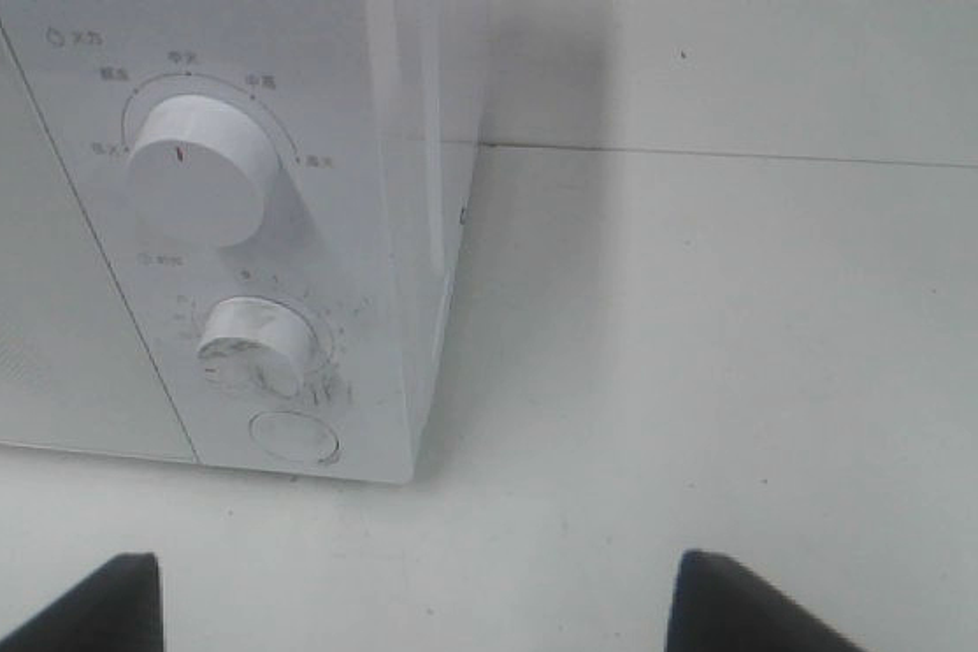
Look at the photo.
If the gripper was sweeping rightward in the camera view to line up with the round button at [202, 166] and stopped now, which describes its error, stopped short or overshot?
Answer:
overshot
A hand reaching in from which edge of the photo is more likely to knock the round button at [202, 166], right or left?
Answer:
left
To fix the centring error on the microwave at [160, 229], should the camera be rotated right or left?
Answer:
left
Suppose you trimmed away the right half of the picture. Would most of the microwave at [160, 229] remain?
Answer:
yes
